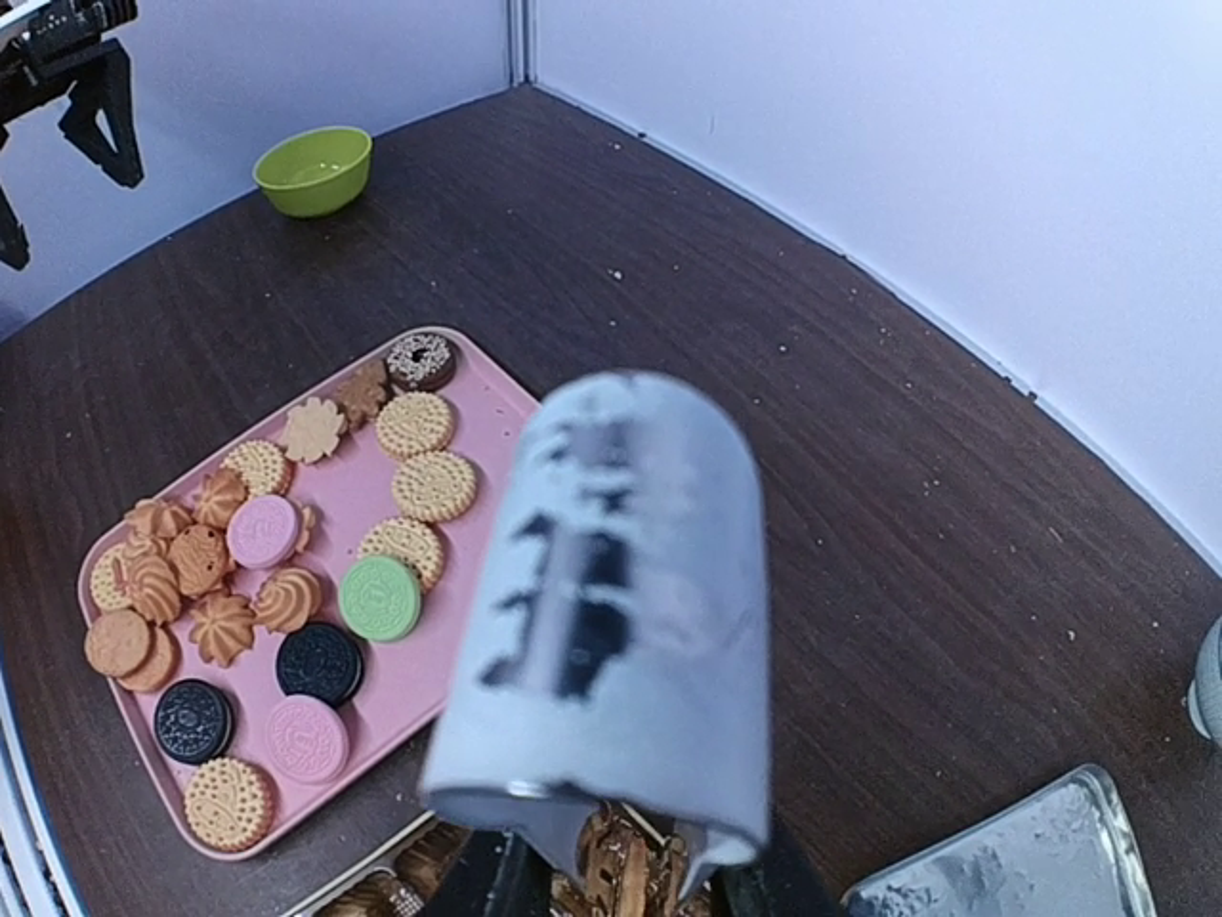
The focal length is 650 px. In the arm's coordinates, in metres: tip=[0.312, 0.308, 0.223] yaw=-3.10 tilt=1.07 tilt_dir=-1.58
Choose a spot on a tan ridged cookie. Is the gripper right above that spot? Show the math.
Tan ridged cookie: at (434, 482)
Going straight down, the gripper lands at: (631, 800)
Offset right in the image ≈ -0.093 m
Offset up in the image ≈ 0.191 m
Image right, in the arm's axes = (cos(yaw), sin(yaw)) = (cos(-3.10), sin(-3.10)) = (-0.999, -0.042)
Image up, in the arm's axes = (-sin(yaw), cos(yaw)) = (0.042, -0.999)
Move = offset right · image right + offset up · image up = -0.093 · (-0.999, -0.042) + 0.191 · (0.042, -0.999) = (0.101, -0.187) m
Target = tip + move = (0.312, 0.308) + (0.101, -0.187) = (0.413, 0.121) m
Distance to move = √(0.101² + (-0.187)²) = 0.213 m
Lined up (within 0.02 m)? 0.213 ≥ 0.02, so no
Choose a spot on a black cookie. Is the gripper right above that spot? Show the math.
Black cookie: at (193, 721)
Going straight down, the gripper lands at: (631, 800)
Offset right in the image ≈ -0.205 m
Offset up in the image ≈ 0.042 m
Image right, in the arm's axes = (cos(yaw), sin(yaw)) = (cos(-3.10), sin(-3.10)) = (-0.999, -0.042)
Image up, in the arm's axes = (-sin(yaw), cos(yaw)) = (0.042, -0.999)
Move = offset right · image right + offset up · image up = -0.205 · (-0.999, -0.042) + 0.042 · (0.042, -0.999) = (0.207, -0.033) m
Target = tip + move = (0.312, 0.308) + (0.207, -0.033) = (0.519, 0.275) m
Distance to move = √(0.207² + (-0.033)²) = 0.210 m
Lined up (within 0.02 m)? 0.210 ≥ 0.02, so no
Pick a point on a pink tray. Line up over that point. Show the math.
Pink tray: at (401, 696)
Going straight down, the gripper lands at: (631, 800)
Offset right in the image ≈ -0.097 m
Offset up in the image ≈ 0.073 m
Image right, in the arm's axes = (cos(yaw), sin(yaw)) = (cos(-3.10), sin(-3.10)) = (-0.999, -0.042)
Image up, in the arm's axes = (-sin(yaw), cos(yaw)) = (0.042, -0.999)
Move = offset right · image right + offset up · image up = -0.097 · (-0.999, -0.042) + 0.073 · (0.042, -0.999) = (0.100, -0.069) m
Target = tip + move = (0.312, 0.308) + (0.100, -0.069) = (0.412, 0.239) m
Distance to move = √(0.100² + (-0.069)²) = 0.121 m
Lined up to begin with (within 0.02 m)? 0.121 ≥ 0.02, so no
